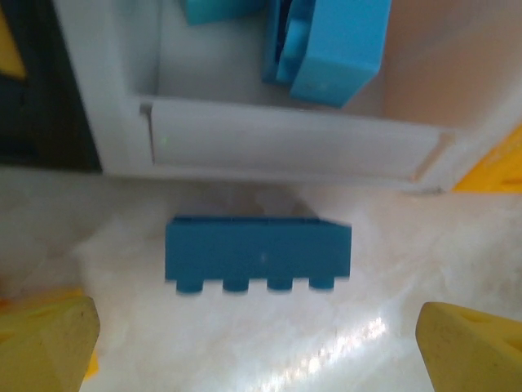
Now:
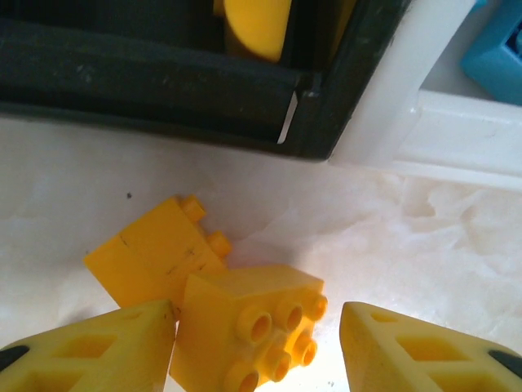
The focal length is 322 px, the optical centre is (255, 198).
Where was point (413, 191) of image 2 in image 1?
[239, 193]
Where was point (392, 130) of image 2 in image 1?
[132, 136]
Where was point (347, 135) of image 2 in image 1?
[91, 144]
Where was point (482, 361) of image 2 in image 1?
on the gripper
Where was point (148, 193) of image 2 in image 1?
out of view
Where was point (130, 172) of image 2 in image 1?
out of view
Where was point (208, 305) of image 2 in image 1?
out of view
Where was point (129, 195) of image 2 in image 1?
out of view
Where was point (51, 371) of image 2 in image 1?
on the gripper
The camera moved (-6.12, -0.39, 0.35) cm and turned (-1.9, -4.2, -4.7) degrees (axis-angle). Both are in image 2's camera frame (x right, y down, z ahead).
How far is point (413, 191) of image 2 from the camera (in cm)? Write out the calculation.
In image 1: (239, 193)
Lens distortion: small
Corrected for the turn = (239, 193) rotated by (1.9, 4.2, 4.7) degrees = (263, 182)
Shift in x = 263 - 413 = -150 px
Pixels from centre = 263 - 255 = 8 px
Depth = (focal length * move right - pixels from centre * move ahead) / shift = (322 * (-6.12) - 8 * 0.35) / (-150) = (-1970.64 - 2.8) / (-150) = -1973.44 / (-150) = 13.2 cm
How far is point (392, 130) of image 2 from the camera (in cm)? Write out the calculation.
In image 1: (132, 136)
Lens distortion: small
Corrected for the turn = (132, 136) rotated by (1.9, 4.2, 4.7) degrees = (163, 118)
Shift in x = 163 - 392 = -229 px
Pixels from centre = 163 - 255 = -92 px
Depth = (focal length * move right - pixels from centre * move ahead) / shift = (322 * (-6.12) - (-92) * 0.35) / (-229) = (-1970.64 - (-32.2)) / (-229) = -1938.44 / (-229) = 8.5 cm
